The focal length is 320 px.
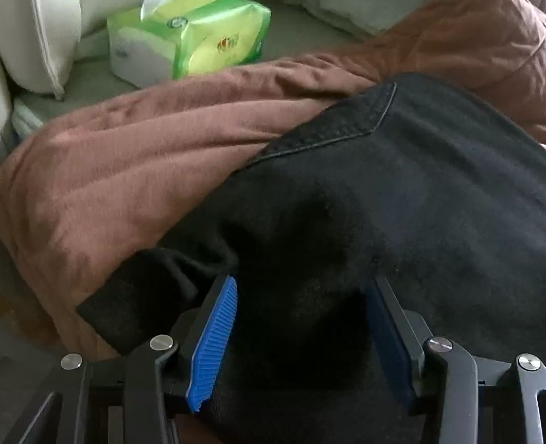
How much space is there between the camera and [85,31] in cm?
23.2

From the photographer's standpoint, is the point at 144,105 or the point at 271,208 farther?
the point at 144,105

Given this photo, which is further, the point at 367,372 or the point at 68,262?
the point at 68,262

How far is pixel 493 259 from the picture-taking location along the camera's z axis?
0.127 meters

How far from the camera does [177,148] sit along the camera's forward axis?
0.594 feet

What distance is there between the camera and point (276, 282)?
4.46 inches

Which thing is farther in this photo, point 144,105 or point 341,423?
point 144,105

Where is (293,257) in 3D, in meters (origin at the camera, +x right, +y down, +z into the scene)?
(0.008, 0.013, 0.117)

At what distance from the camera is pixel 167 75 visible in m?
0.208

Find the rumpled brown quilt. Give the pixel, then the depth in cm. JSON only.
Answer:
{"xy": [130, 162], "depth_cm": 16.7}

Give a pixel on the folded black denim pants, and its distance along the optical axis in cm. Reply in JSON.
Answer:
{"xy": [424, 214], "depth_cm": 13.6}

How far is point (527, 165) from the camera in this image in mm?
183

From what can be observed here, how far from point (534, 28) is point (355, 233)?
1.399 ft

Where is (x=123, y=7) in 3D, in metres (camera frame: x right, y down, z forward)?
(-0.154, -0.206, 0.234)

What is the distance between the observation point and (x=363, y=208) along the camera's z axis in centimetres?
12.9

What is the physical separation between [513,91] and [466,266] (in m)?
0.300

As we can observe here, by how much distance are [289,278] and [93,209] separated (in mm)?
109

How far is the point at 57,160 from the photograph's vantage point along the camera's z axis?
15.3 centimetres

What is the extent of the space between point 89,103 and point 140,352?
22.3 centimetres
